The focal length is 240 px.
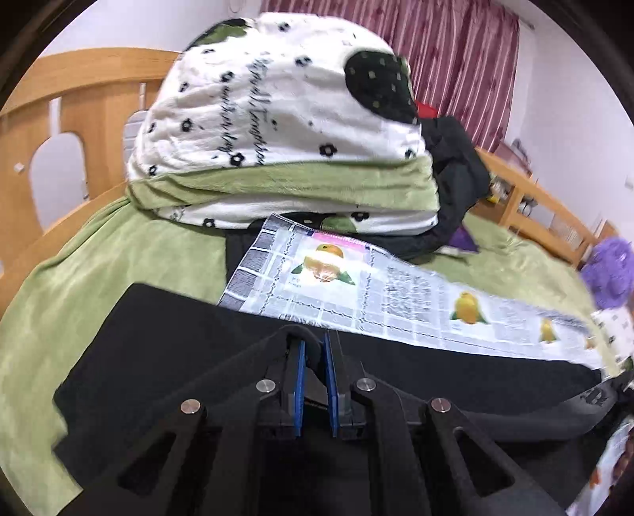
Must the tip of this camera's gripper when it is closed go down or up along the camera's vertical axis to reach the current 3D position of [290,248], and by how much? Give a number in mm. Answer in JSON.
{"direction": "up", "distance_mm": 74}

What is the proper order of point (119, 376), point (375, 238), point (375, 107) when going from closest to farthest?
point (119, 376) → point (375, 107) → point (375, 238)

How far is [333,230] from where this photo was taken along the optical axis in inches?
14.83

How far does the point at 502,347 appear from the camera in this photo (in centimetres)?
28.6

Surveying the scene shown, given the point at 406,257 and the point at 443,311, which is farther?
the point at 406,257

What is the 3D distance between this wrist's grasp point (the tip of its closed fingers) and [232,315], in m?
0.156

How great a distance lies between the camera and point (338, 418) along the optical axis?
0.215 ft

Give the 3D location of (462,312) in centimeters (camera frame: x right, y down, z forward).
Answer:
(23.5, 5.7, 33.0)

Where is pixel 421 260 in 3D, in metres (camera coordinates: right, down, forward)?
(0.214, -0.030, 0.450)

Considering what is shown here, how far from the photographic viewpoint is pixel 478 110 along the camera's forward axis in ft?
4.641

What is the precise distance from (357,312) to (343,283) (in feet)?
0.160

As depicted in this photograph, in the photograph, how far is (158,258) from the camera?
328 mm

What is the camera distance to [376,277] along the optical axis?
34.4 cm

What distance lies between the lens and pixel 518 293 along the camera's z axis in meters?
0.431

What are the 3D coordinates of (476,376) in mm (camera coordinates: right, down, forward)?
(201, 123, 234)

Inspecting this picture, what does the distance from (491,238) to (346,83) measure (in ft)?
2.108

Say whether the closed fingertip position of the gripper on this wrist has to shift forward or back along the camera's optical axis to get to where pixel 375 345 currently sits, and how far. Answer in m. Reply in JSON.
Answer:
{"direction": "forward", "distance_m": 0.126}

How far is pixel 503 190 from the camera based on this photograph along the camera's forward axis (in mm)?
1396

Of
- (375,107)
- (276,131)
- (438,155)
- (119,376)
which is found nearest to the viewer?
(119,376)

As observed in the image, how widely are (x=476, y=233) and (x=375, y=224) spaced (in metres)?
0.473

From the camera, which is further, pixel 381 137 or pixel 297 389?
pixel 381 137

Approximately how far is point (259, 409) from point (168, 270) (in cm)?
31.7

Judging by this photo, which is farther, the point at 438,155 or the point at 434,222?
the point at 438,155

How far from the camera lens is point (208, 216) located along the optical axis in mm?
384

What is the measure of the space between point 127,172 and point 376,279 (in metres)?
0.562

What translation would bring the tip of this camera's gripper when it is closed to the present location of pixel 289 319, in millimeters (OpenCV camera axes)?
(-27, 14, 145)

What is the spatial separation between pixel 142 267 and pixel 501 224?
110.5 cm
